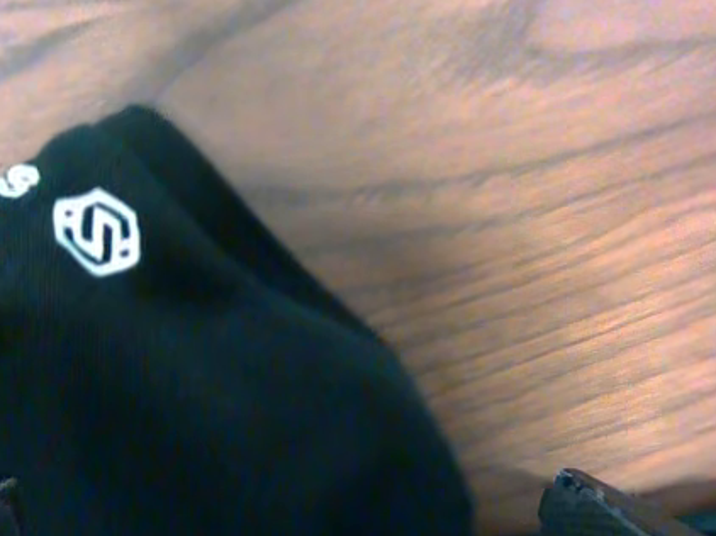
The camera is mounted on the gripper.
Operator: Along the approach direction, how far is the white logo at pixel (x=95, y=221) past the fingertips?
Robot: 2.1 inches
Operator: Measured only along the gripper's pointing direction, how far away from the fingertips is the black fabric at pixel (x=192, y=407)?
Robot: 1.1 inches
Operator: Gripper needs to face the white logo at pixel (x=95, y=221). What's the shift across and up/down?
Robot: left 1.7 inches / up 1.3 inches
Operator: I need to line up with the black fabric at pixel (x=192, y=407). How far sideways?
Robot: left 0.8 inches
